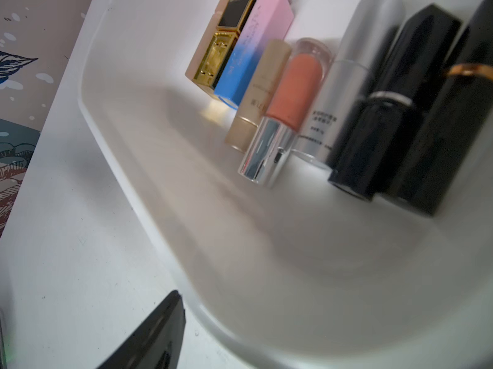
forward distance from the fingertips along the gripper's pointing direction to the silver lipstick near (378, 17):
6 cm.
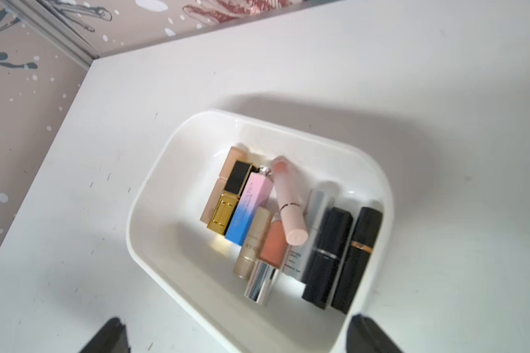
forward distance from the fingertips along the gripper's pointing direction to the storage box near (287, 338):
11 cm.
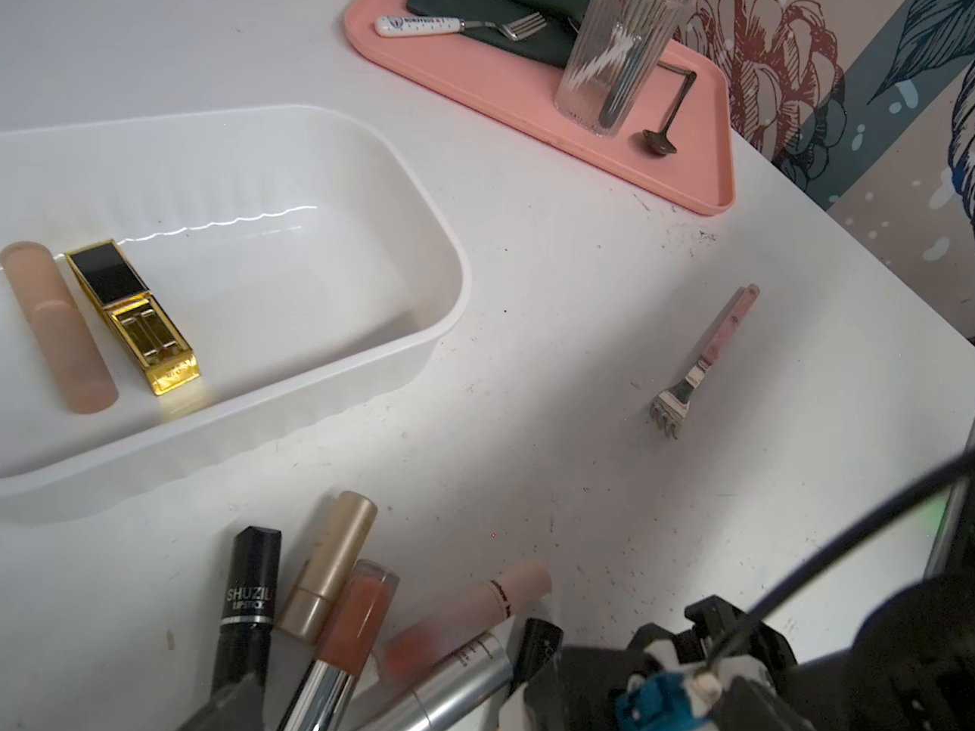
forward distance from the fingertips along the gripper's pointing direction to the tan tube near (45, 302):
18 cm.
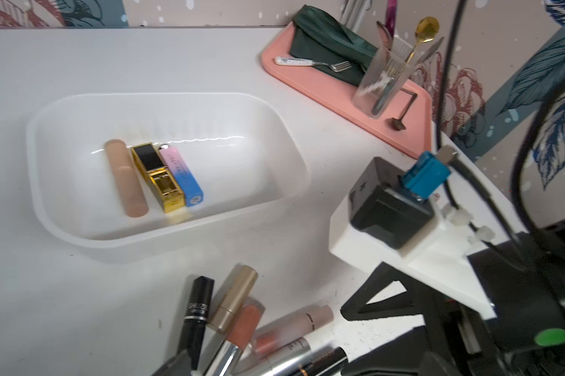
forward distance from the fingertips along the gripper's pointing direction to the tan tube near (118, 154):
22 cm.
